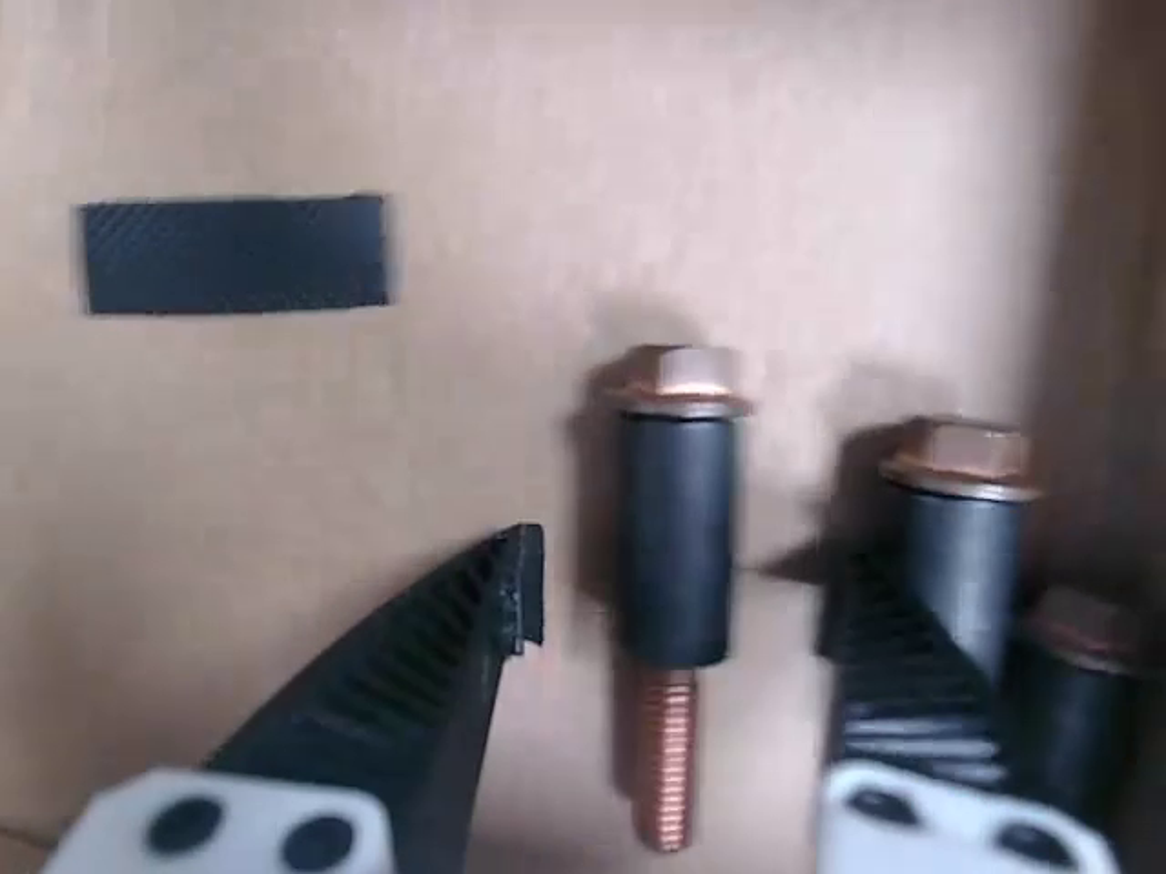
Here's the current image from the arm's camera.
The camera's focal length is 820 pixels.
Could you tell me how long the black strip is in the real world, in centimeters? Approximately 4.9 cm
Give your best guess for how wide the black strip is. (Unit: centimeters) Approximately 1.8 cm
How far is the black strip from where the picture was taken, in centimeters? Approximately 12.8 cm
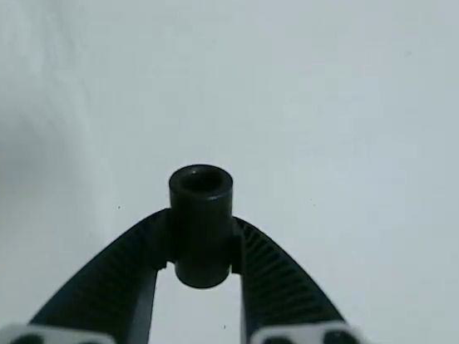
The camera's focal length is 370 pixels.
Could you tell me how long the upright black sleeve is in the real world, in centimeters? Approximately 4.4 cm
Give your best guess for how wide the upright black sleeve is. (Unit: centimeters) Approximately 2.4 cm
How far is the upright black sleeve from where the picture was taken, in centimeters? Approximately 11.9 cm
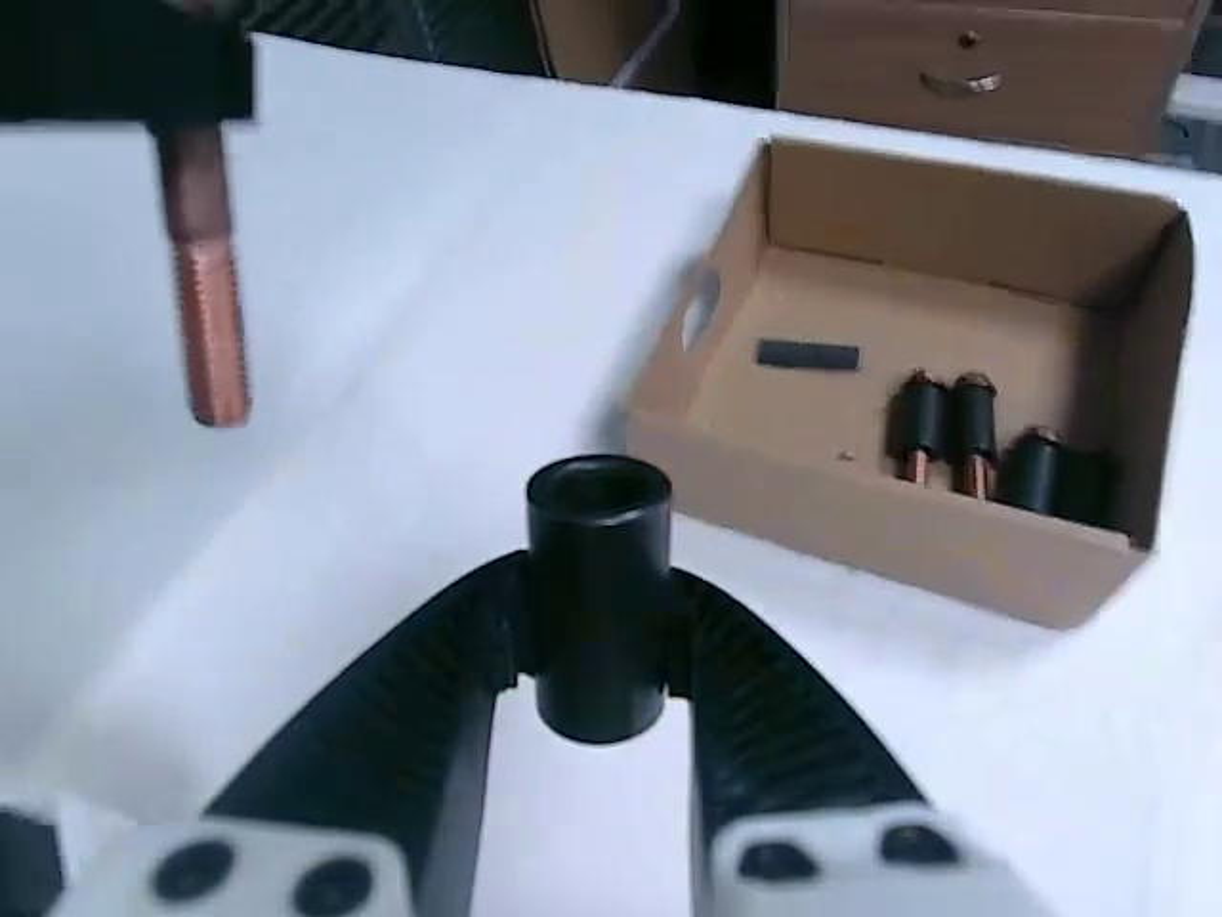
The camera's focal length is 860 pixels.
Could you tell me how long the black sleeve is in the real world, in centimeters? Approximately 4.6 cm
Give your best guess for how wide the black sleeve is. (Unit: centimeters) Approximately 2.4 cm
How far is the black sleeve from where the picture was taken, in centimeters? Approximately 12.7 cm
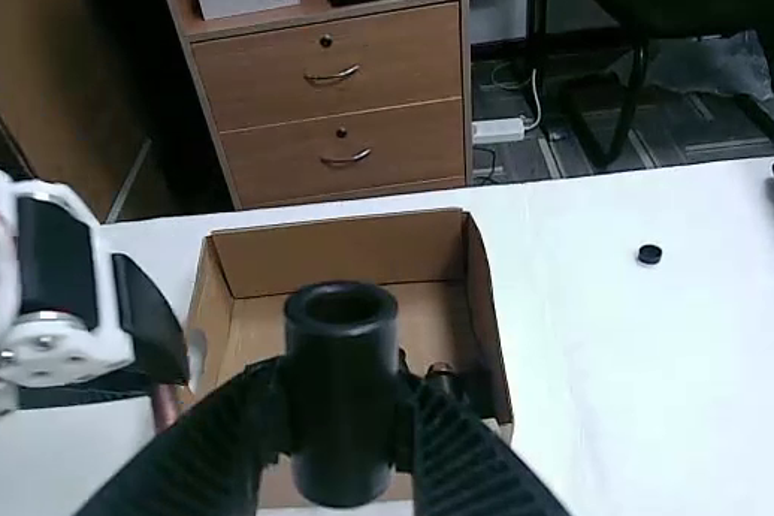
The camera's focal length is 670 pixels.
Could you tell me how long the sleeve is in the real world, in centimeters? Approximately 4.7 cm
Give your best guess for how wide the sleeve is. (Unit: centimeters) Approximately 2.3 cm
How far is the sleeve from where the picture was taken, in centimeters? Approximately 12.4 cm
